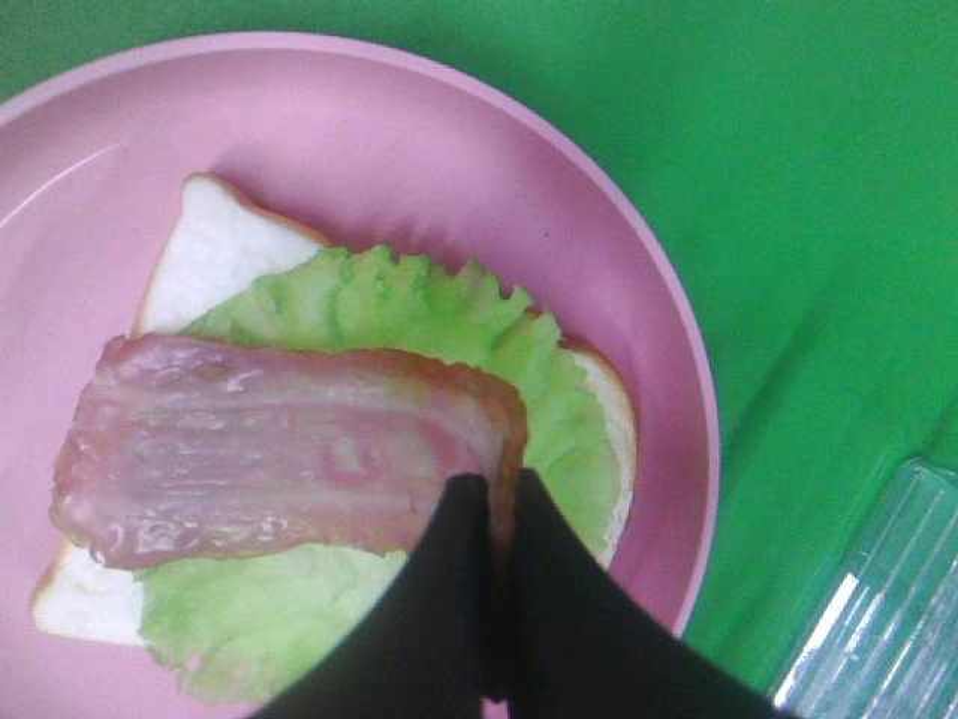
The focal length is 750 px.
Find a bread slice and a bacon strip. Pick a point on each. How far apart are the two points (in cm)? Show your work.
Bread slice: at (225, 243), depth: about 16.4 cm
Bacon strip: at (207, 448), depth: about 14.6 cm
Difference across the image: about 4.2 cm
Depth difference = 16.4 - 14.6 = 1.8 cm
Total distance = sqrt(difference across the image^2 + depth difference^2) = sqrt(4.2^2 + 1.8^2) = 4.6 cm
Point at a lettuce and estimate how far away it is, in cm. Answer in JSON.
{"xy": [241, 625], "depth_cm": 17.6}
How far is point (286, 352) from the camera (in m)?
0.150
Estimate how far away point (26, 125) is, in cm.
14.6
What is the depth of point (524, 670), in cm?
8.7
